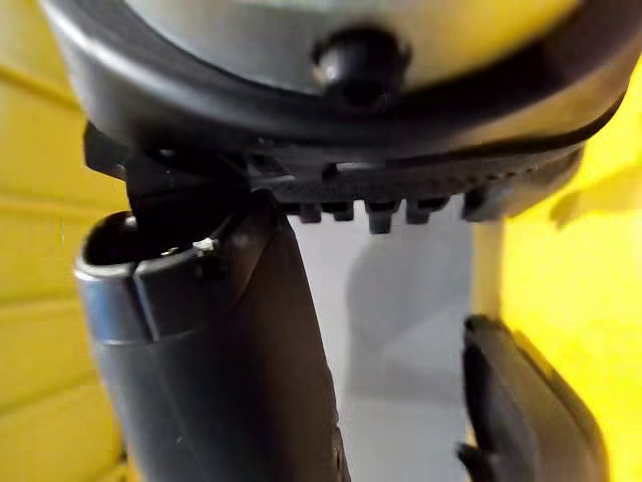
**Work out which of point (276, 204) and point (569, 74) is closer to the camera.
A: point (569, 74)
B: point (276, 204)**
A

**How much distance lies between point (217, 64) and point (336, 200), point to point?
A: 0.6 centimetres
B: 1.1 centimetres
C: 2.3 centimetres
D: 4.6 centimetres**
D

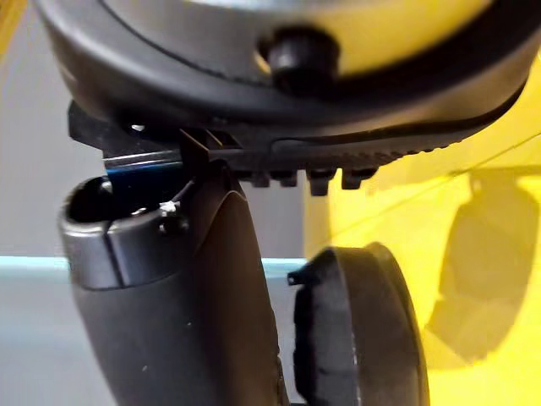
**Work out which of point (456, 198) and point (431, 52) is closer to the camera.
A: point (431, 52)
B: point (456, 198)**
A

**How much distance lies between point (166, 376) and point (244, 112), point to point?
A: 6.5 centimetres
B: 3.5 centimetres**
A

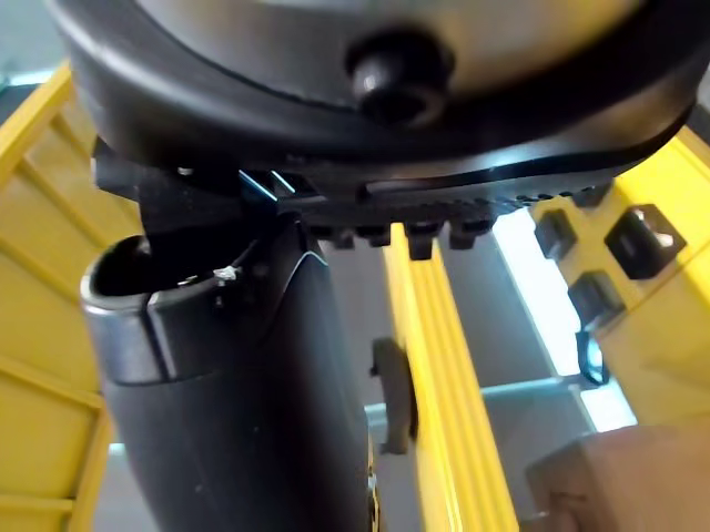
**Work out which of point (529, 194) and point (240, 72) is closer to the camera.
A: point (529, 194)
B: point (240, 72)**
B

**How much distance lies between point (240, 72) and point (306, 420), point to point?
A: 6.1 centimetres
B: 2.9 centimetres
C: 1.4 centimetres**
A

